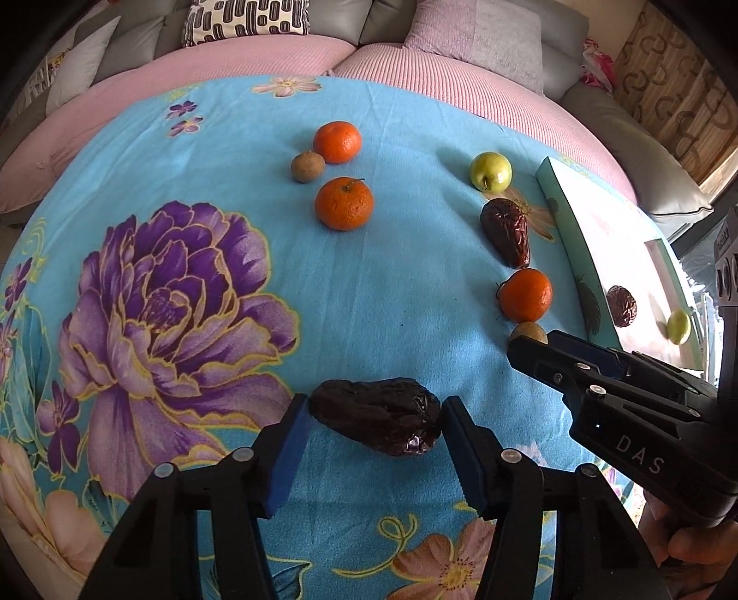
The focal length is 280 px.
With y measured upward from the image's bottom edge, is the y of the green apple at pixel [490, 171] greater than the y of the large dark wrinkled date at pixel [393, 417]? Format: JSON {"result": "yes"}
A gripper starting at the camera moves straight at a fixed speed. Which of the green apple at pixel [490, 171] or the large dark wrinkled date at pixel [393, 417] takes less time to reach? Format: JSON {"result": "the large dark wrinkled date"}
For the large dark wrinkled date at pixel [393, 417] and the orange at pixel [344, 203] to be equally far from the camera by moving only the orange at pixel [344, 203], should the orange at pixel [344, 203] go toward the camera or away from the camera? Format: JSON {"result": "toward the camera"}
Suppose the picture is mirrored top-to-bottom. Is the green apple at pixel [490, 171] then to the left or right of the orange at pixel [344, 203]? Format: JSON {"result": "right"}
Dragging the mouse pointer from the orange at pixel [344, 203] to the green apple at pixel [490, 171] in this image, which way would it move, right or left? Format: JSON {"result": "right"}
